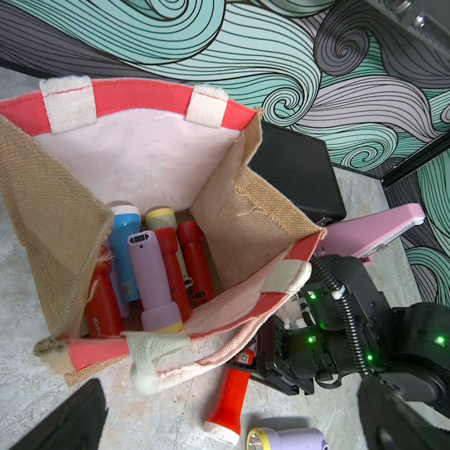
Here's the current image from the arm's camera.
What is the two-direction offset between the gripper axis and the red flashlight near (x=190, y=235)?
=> Left: 2.5 inches and down: 3.7 inches.
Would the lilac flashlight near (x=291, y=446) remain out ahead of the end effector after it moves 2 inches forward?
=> Yep.
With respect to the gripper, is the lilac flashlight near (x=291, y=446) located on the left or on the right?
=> Right.
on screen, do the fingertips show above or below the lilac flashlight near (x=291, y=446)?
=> Above.
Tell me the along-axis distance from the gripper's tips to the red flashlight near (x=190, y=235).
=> 11.9 inches.
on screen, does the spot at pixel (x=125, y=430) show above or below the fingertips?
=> Below.
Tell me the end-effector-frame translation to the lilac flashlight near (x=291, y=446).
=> Right: 3.3 inches, down: 12.7 inches and forward: 5.5 inches.
